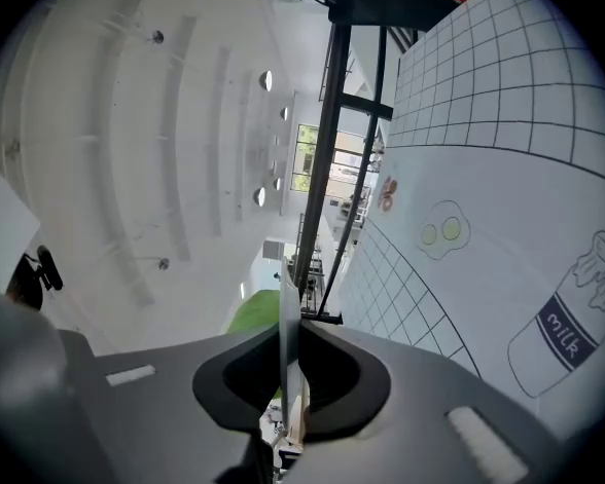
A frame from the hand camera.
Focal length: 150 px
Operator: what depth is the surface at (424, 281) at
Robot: 12.0 in.
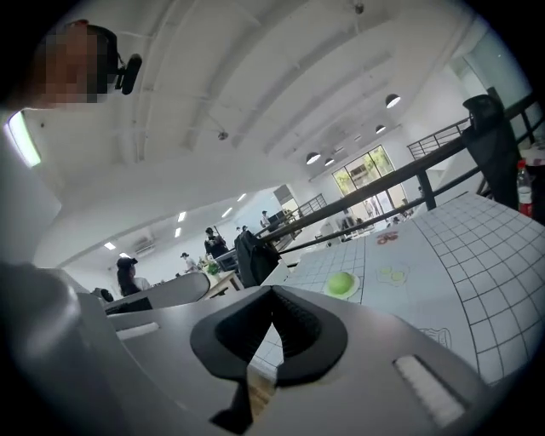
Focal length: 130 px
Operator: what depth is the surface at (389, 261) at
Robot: 16.6 in.
